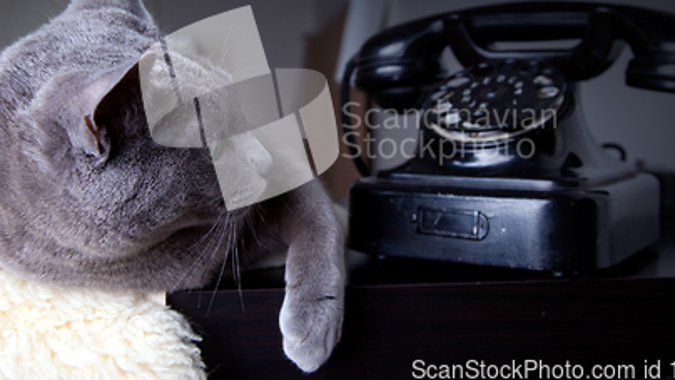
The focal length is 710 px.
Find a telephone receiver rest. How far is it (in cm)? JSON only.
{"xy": [525, 22], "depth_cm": 48.4}
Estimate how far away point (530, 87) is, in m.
0.442
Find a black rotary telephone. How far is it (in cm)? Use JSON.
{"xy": [523, 133], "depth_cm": 40.8}
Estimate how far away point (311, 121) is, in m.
0.436
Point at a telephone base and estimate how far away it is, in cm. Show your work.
Location: (507, 223)
Endpoints: (350, 220), (657, 223)
Size in the image = √((657 - 350)² + (223 - 220)²) = 307 px
Real size ≈ 16.2 cm
Depth = focal length · real size / size in the image = 710 · 16.2 / 307 = 37.5 cm
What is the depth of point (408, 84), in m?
0.512
